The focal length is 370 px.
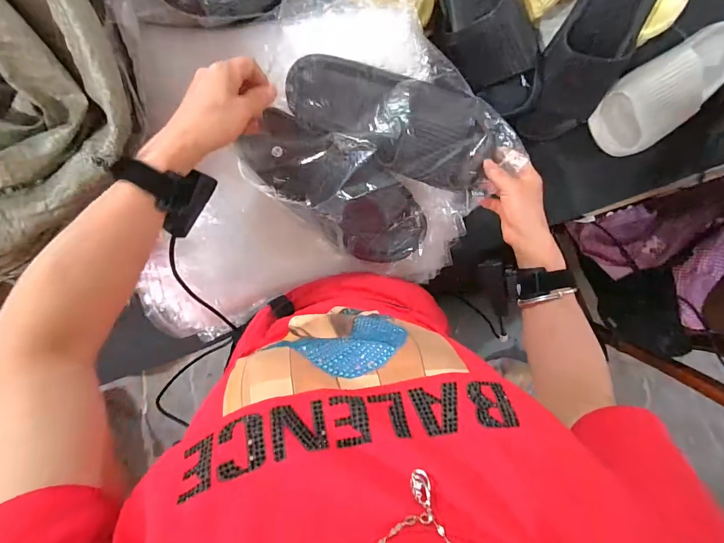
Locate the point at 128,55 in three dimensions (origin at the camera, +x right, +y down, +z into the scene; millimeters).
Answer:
(-227, -211, 357)

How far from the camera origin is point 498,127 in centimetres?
45.4

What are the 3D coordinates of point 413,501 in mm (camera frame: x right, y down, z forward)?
(24, 108, 171)

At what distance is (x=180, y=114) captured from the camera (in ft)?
1.05

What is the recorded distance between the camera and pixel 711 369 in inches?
30.64

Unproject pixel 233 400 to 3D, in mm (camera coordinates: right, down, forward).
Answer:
(-70, 70, 199)

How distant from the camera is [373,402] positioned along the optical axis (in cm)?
20.1

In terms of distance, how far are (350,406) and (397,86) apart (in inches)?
14.74

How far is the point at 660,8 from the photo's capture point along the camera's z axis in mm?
510

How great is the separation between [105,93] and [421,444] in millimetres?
382

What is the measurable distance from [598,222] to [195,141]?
864 millimetres

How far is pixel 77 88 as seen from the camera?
343 mm

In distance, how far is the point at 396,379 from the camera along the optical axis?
0.687ft

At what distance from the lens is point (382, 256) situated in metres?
0.47

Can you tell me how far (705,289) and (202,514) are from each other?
0.94 meters

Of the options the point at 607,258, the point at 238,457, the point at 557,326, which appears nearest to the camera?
the point at 238,457

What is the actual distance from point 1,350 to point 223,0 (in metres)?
0.40

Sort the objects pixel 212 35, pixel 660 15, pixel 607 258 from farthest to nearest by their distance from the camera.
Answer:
1. pixel 607 258
2. pixel 660 15
3. pixel 212 35

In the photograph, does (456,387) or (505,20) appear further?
(505,20)

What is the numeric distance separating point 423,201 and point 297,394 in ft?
1.22

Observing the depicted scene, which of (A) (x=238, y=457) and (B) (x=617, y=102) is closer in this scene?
(A) (x=238, y=457)

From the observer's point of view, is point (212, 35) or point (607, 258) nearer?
point (212, 35)

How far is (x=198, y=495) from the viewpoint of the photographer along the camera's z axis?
6.74 inches
